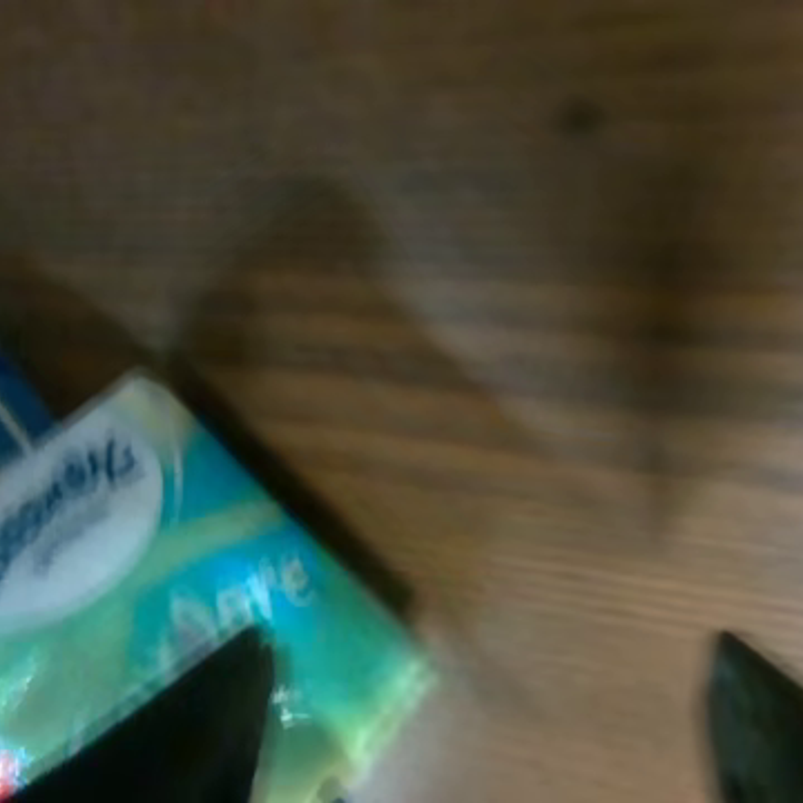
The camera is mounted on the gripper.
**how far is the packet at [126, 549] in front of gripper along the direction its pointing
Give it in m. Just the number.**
0.018

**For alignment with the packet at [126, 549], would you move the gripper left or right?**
left

